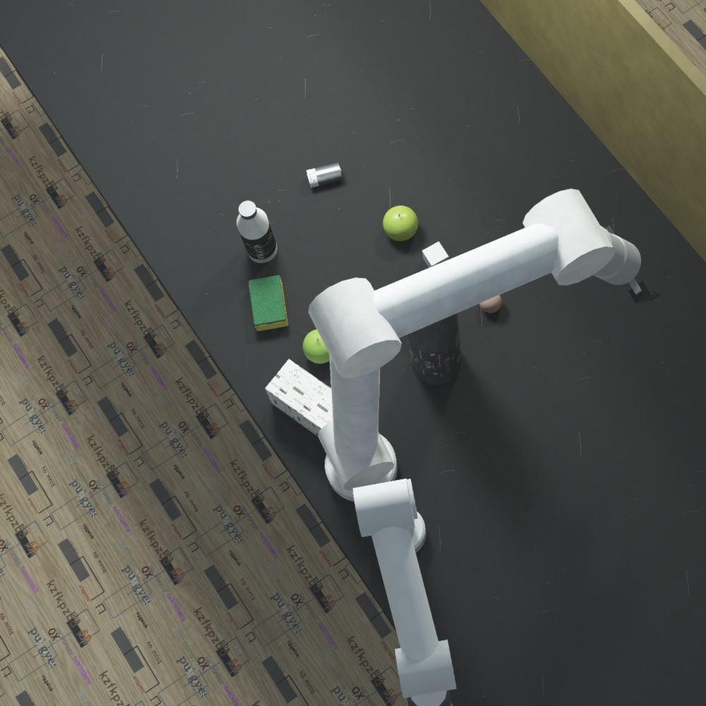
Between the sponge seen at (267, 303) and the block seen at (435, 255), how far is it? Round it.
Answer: 1 ft.
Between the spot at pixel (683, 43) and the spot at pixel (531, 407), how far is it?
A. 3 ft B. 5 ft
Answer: B
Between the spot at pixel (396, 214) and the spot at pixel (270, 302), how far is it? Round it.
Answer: 1 ft.
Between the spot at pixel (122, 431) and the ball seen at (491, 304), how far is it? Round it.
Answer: 4 ft.
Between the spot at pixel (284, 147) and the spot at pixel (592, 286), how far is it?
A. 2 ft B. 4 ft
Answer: A
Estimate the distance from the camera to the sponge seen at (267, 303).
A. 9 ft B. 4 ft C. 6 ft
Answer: A
